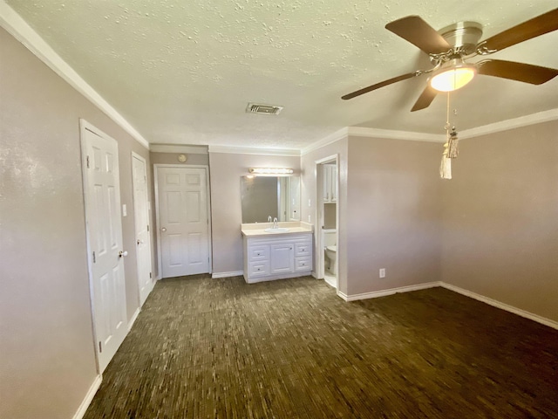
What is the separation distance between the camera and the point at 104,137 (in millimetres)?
2109

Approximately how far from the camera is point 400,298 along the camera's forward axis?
3.31 metres

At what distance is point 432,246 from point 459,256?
14.0 inches

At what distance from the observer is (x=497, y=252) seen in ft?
9.88

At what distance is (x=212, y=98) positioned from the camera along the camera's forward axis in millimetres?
2062

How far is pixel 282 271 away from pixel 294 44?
134 inches

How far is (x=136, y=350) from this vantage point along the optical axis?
225 cm

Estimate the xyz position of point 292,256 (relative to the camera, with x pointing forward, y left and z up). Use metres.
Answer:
(4.11, -0.24, -0.83)

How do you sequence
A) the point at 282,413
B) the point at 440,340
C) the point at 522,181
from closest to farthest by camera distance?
the point at 282,413
the point at 440,340
the point at 522,181

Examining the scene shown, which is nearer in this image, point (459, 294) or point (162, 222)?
point (459, 294)

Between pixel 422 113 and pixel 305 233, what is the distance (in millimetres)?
2436

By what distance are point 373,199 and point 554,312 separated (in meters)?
2.24

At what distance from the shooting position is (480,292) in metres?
3.20

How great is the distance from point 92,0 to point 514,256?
442 cm

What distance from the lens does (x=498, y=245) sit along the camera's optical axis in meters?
3.00

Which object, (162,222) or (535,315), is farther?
(162,222)

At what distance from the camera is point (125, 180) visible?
8.61 ft

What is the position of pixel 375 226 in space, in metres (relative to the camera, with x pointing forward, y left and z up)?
(3.30, -1.38, -0.24)

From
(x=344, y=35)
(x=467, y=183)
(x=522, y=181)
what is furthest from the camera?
(x=467, y=183)

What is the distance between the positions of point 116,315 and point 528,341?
4.07m

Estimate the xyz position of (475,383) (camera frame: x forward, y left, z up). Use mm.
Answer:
(1802, -1533, -1357)

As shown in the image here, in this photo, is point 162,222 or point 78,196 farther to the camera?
point 162,222

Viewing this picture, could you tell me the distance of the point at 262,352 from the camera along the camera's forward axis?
221cm
